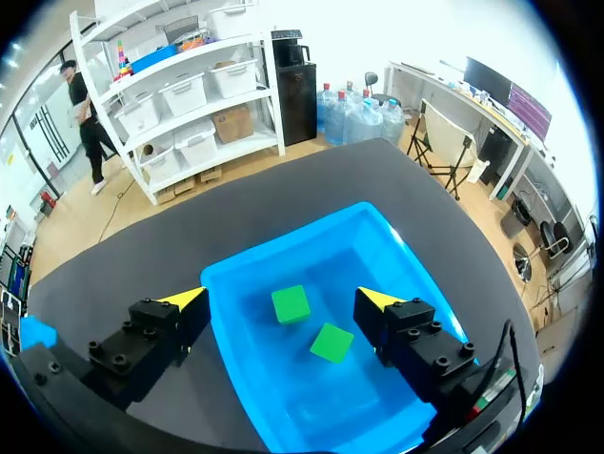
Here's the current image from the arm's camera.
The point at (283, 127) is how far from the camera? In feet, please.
4.7

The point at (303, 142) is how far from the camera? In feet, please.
5.3

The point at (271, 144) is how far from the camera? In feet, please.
4.7

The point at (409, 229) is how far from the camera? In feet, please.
0.8

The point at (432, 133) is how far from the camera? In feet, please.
3.1

